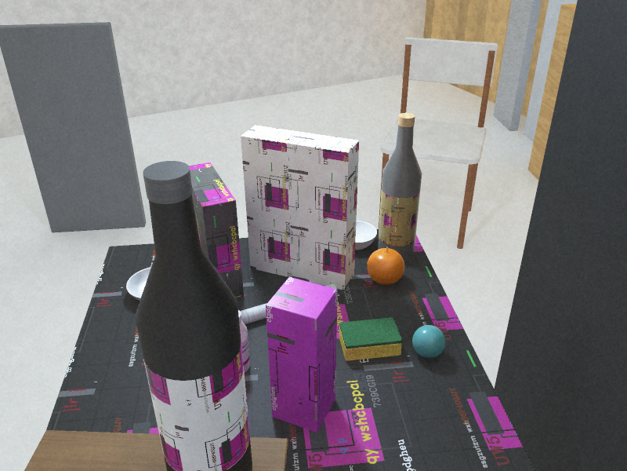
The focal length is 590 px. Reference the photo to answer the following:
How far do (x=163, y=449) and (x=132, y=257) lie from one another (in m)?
0.786

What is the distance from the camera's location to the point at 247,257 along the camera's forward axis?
122.5 cm

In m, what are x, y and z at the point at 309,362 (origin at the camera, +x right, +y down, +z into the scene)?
(-0.005, 0.167, 0.772)

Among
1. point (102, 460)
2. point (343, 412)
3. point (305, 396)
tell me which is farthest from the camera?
point (343, 412)

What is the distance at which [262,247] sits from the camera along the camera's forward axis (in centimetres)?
115.3

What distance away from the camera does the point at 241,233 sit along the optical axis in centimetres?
288.4

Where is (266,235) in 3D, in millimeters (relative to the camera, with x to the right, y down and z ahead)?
(-90, -1, 1132)

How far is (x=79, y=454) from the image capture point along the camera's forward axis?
554 millimetres

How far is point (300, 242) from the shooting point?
1.109m

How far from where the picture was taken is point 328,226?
1.066m

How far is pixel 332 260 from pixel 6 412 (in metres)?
1.431

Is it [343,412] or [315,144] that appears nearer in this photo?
[343,412]

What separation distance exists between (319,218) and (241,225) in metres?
1.920

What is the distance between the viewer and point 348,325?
987mm

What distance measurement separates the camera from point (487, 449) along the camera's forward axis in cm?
81.2

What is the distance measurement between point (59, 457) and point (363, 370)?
0.504m

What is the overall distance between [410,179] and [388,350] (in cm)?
33.6

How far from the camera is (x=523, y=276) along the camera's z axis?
4.678 ft

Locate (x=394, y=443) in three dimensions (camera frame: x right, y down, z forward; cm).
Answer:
(11.4, 29.1, 82.2)

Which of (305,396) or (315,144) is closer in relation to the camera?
(305,396)

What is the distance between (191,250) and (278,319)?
0.370 metres

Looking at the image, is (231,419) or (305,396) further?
(305,396)

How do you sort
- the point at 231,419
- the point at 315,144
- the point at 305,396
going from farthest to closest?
the point at 315,144 > the point at 305,396 > the point at 231,419
